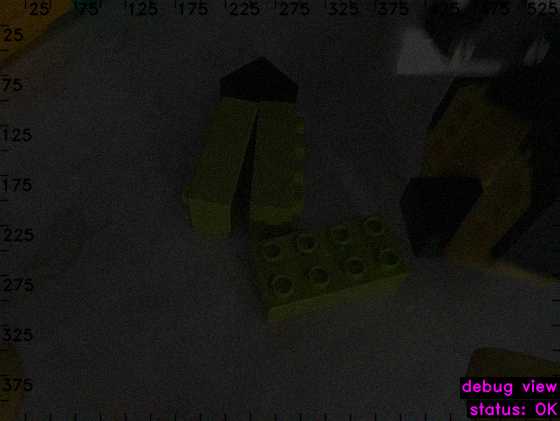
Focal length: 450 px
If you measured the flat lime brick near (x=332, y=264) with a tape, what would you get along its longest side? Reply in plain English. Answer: From one end to the other, the flat lime brick near (x=332, y=264) is roughly 6.4 cm.
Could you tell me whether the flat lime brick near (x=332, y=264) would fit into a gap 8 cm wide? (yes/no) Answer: Yes
